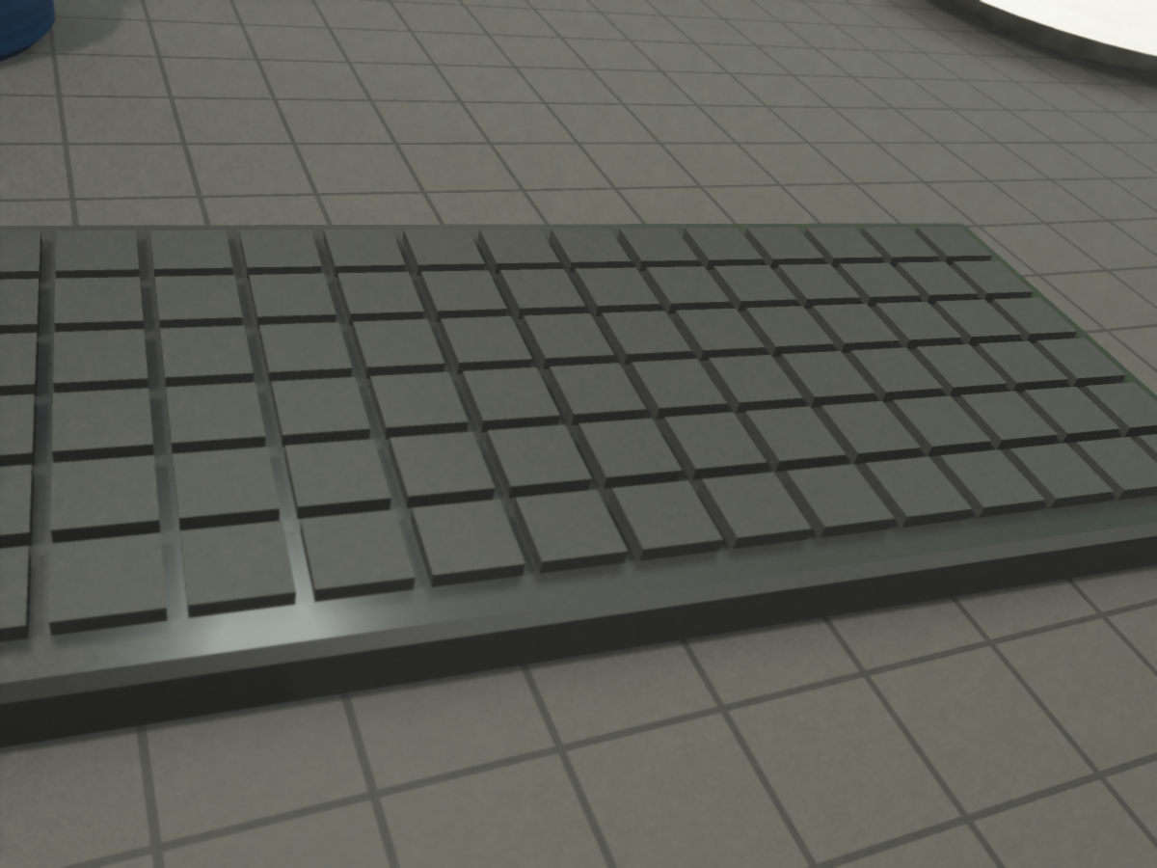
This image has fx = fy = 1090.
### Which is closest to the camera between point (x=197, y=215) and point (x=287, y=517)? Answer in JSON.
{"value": "point (x=287, y=517)"}

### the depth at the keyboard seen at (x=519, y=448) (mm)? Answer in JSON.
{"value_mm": 208}

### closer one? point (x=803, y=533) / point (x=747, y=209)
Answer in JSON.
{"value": "point (x=803, y=533)"}

